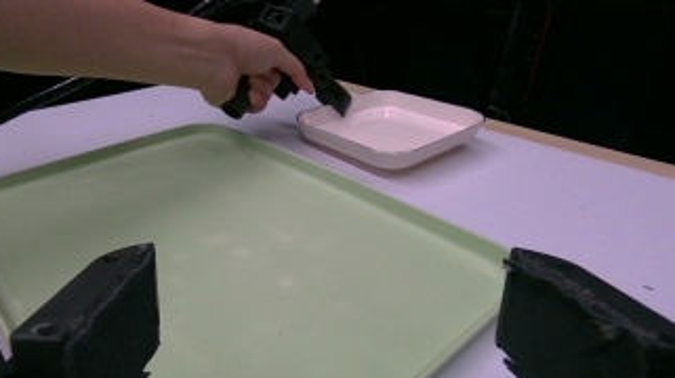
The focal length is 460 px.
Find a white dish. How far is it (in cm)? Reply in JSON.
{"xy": [400, 127], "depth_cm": 52.5}
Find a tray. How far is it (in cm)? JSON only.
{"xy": [329, 290], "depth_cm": 28.1}
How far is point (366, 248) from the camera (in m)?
0.317
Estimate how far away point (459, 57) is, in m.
1.639
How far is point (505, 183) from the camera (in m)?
0.404
